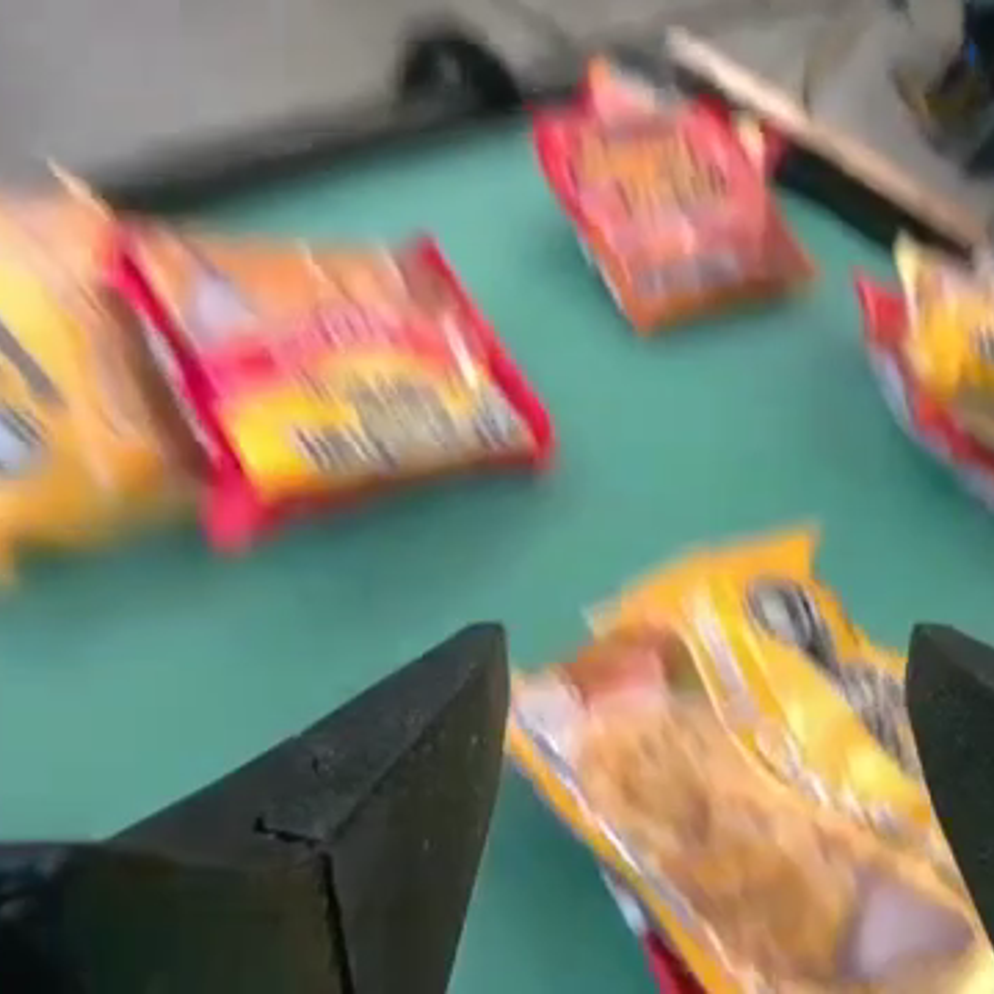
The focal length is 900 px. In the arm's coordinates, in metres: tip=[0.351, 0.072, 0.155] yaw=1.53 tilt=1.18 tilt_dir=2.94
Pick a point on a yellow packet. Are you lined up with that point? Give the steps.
Yellow packet: pixel (774, 760)
Going straight down, the gripper lands: below the picture
Offset right in the picture ≈ 0.064 m
Offset up in the picture ≈ 0.050 m
Picture right, in the arm's axes = (cos(yaw), sin(yaw)) = (cos(1.53), sin(1.53)) = (0.041, 0.999)
Picture up, in the arm's axes = (-sin(yaw), cos(yaw)) = (-0.999, 0.041)
Move = offset right · picture right + offset up · picture up = 0.064 · (0.041, 0.999) + 0.050 · (-0.999, 0.041) = (-0.047, 0.066) m
New position = tip + move = (0.351, 0.072) + (-0.047, 0.066) = (0.304, 0.138) m
Length of the move = √((-0.047)² + 0.066²) = 0.081 m
Lined up (within 0.02 m)? 0.081 ≥ 0.02, so no
